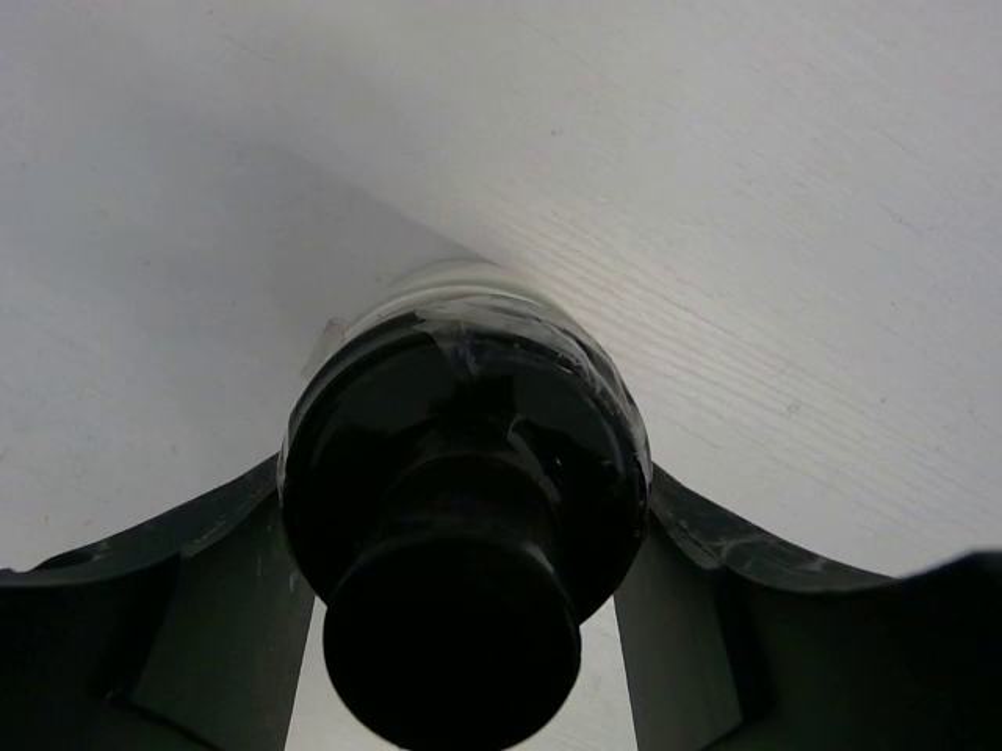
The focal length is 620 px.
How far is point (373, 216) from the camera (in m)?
0.185
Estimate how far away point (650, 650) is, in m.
0.100
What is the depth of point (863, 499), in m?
0.218
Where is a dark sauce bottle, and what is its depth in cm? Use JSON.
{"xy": [464, 470], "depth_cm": 7.6}
